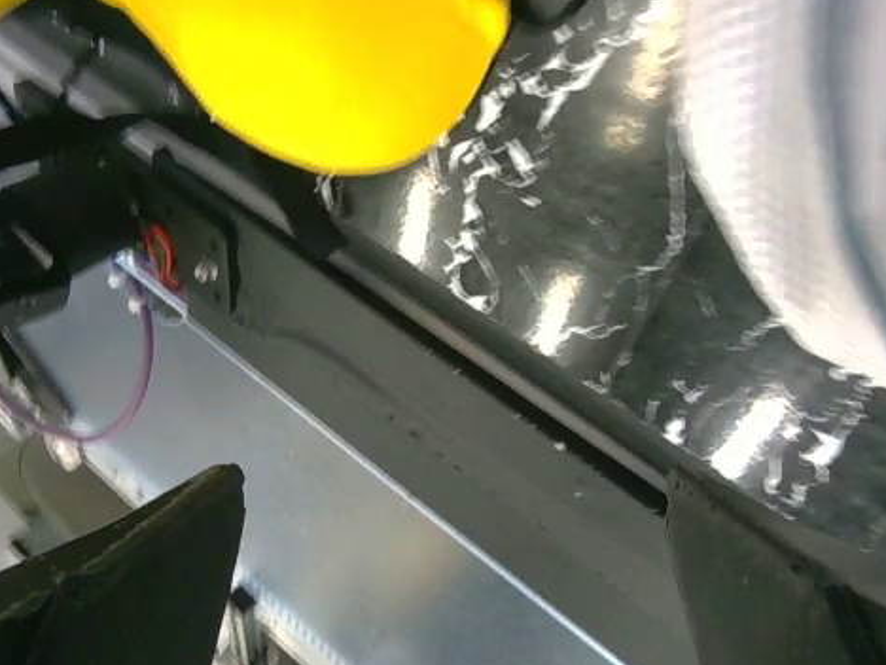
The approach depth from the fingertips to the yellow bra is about 15.5 centimeters.
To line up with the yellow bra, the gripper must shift left.
